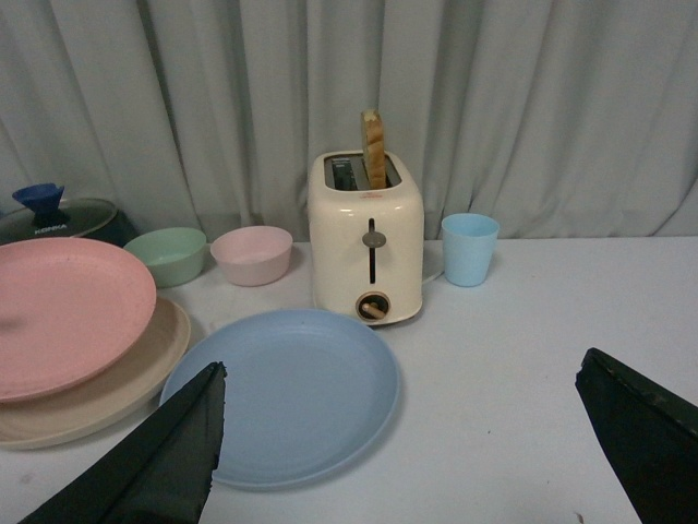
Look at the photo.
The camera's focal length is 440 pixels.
Operator: From where this photo was taken, how far away is the blue plate at 289,394 (centimetres)?
Robot: around 43.9 centimeters
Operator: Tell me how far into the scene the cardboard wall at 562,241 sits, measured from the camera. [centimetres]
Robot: There isn't a cardboard wall in this view.
